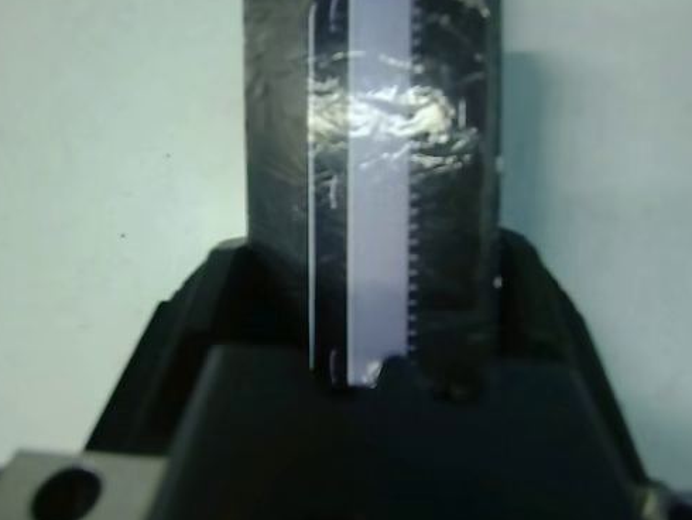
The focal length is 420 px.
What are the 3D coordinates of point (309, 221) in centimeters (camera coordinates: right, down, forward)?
(-0.8, -0.9, 9.3)

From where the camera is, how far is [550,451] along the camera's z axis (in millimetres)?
47

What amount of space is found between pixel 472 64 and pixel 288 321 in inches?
2.63

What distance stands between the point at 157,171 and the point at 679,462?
20.1cm

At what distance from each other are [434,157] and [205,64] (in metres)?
0.11

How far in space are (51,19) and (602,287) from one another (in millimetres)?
233

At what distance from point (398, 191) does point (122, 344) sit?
4.96 inches

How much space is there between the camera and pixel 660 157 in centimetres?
12.8

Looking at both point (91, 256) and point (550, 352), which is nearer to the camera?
point (550, 352)

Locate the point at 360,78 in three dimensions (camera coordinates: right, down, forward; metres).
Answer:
(0.003, -0.038, 0.090)

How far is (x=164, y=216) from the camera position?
0.16m

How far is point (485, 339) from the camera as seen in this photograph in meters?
0.08

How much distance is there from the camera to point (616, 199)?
5.10 inches

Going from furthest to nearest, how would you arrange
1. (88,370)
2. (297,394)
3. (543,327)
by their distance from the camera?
1. (88,370)
2. (543,327)
3. (297,394)

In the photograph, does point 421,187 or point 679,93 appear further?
point 679,93

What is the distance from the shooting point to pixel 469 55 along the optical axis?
0.09m

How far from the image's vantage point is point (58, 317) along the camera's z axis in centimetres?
16.5

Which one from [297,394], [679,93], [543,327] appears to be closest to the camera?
[297,394]

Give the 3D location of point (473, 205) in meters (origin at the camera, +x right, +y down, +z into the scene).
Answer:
(0.026, -0.011, 0.085)

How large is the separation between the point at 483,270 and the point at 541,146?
0.244 ft

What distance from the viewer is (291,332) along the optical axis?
9.4 cm

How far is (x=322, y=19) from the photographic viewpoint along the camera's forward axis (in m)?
0.09

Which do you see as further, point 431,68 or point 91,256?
point 91,256
